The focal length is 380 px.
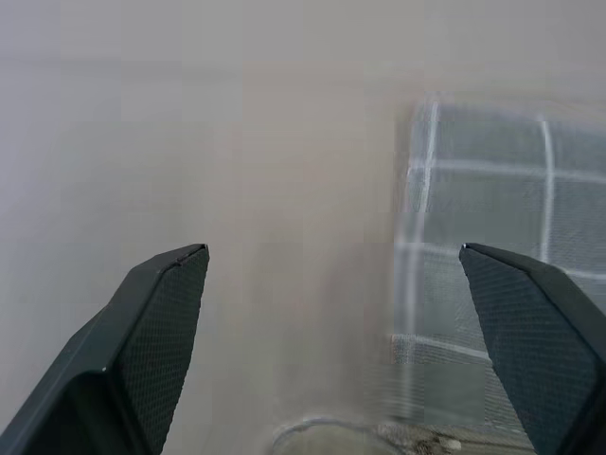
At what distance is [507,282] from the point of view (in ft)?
0.259

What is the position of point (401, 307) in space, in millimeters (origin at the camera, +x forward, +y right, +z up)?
(129, 33, -27)

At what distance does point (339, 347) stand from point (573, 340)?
75 mm

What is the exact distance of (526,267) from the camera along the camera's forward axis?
0.076m

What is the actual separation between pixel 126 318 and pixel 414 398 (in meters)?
0.093

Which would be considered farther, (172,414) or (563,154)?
(563,154)

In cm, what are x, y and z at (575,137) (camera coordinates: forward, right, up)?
(16.0, 11.6, 3.9)

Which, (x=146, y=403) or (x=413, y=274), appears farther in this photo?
(x=413, y=274)

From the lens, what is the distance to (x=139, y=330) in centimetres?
6.3

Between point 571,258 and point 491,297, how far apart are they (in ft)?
0.261

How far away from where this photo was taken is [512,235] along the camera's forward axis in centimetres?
14.4

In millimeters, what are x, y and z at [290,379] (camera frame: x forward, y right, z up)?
(118, -5, -47)

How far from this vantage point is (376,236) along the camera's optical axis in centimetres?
14.1

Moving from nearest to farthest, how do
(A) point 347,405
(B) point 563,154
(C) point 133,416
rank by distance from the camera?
(C) point 133,416 → (A) point 347,405 → (B) point 563,154

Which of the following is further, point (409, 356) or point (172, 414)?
point (409, 356)

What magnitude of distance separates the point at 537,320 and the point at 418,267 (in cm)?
6.7

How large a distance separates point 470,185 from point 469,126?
3.0 cm

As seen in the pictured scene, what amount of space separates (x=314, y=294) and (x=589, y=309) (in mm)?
80

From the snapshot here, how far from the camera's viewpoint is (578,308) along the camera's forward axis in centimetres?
6.5

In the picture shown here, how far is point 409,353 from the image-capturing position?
0.412 ft

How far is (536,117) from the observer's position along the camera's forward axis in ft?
0.539

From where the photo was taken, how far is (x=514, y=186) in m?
0.149

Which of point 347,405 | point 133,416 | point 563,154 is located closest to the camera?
point 133,416
